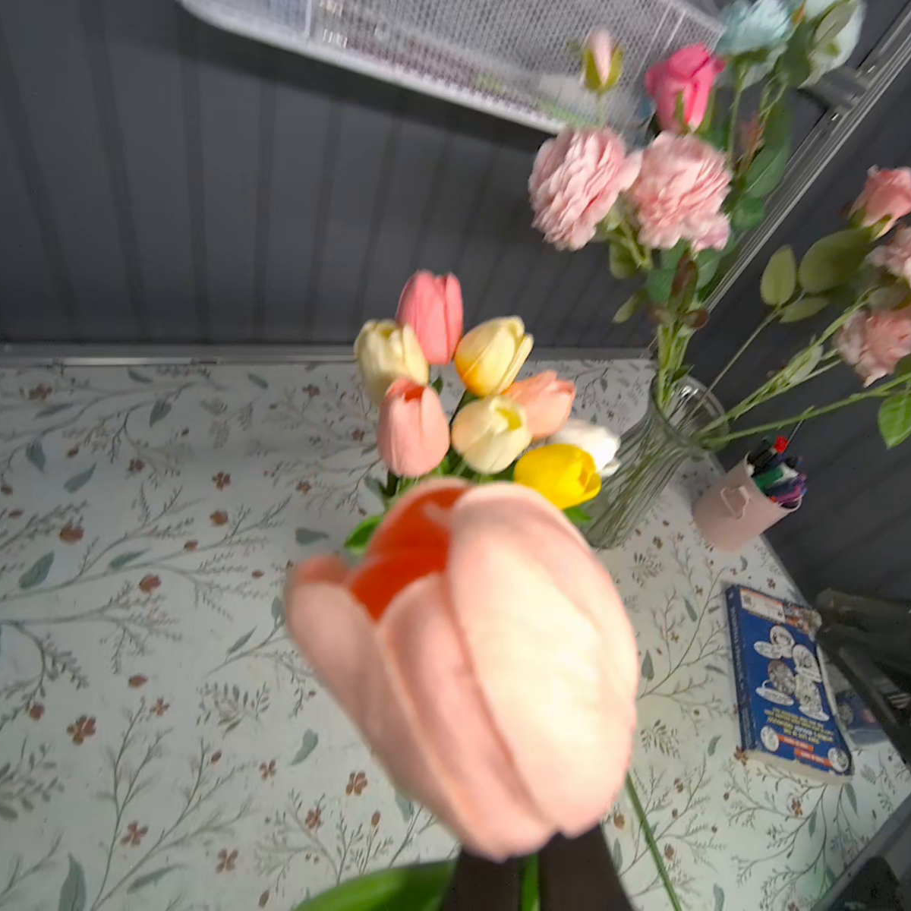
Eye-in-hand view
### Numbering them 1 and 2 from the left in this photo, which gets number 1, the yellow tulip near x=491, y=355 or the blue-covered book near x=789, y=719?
the yellow tulip

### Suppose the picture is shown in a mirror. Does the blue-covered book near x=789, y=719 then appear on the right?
no

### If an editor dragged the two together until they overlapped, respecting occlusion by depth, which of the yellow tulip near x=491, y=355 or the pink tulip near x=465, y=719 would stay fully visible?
the pink tulip

